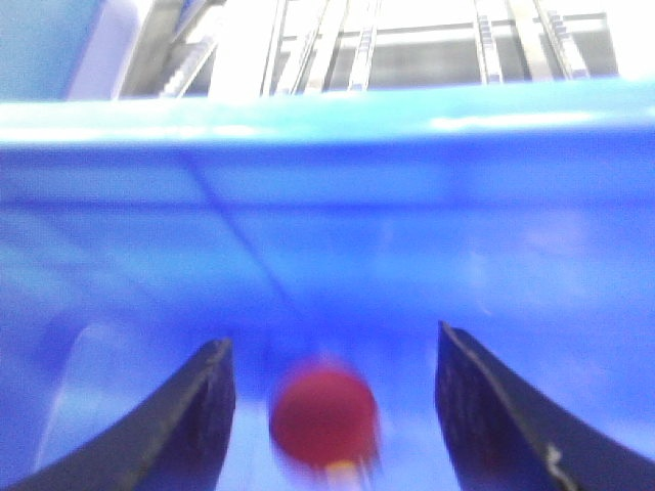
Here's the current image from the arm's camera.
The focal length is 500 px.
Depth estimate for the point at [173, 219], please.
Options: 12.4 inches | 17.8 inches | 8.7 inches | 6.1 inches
6.1 inches
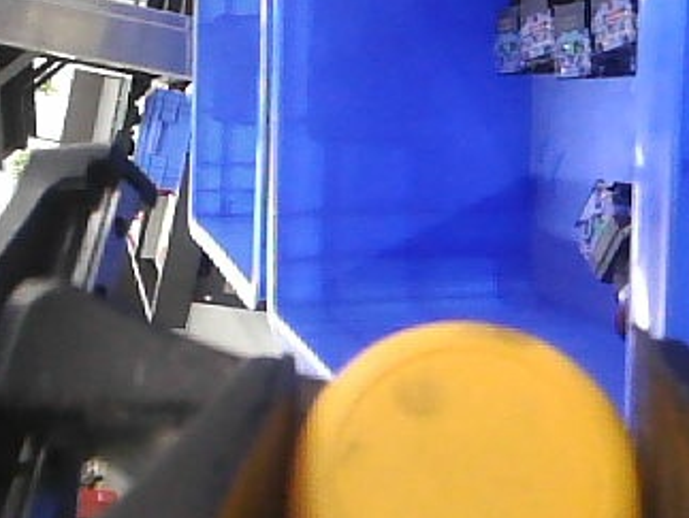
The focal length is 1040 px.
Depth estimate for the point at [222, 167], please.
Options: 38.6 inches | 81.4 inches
38.6 inches
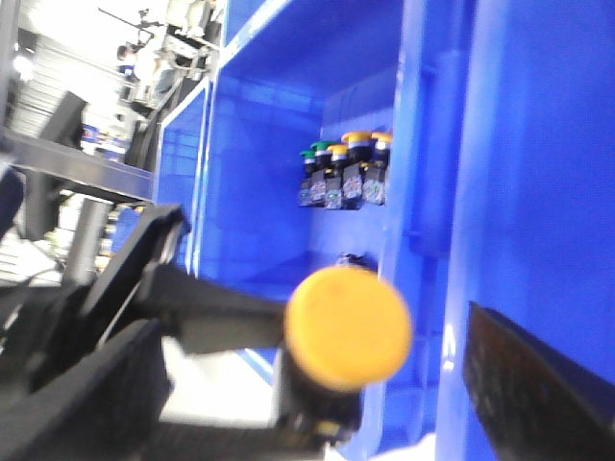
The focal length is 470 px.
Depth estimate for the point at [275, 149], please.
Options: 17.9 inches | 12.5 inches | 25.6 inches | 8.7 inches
25.6 inches
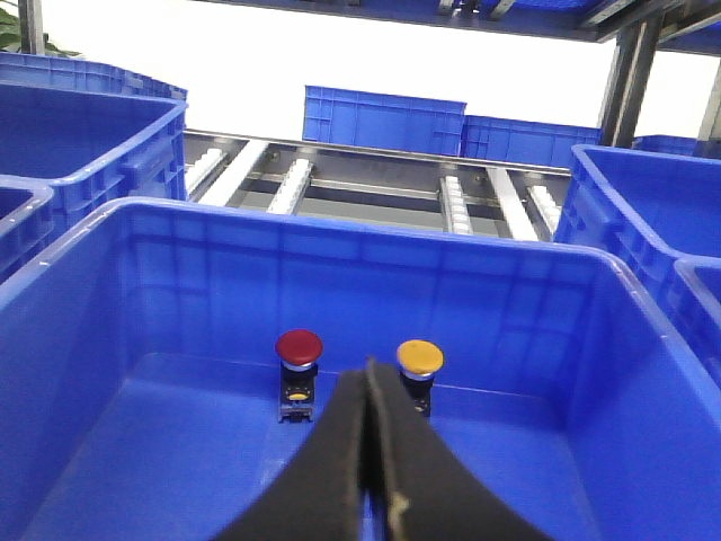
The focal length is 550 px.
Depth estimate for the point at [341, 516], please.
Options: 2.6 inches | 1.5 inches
2.6 inches
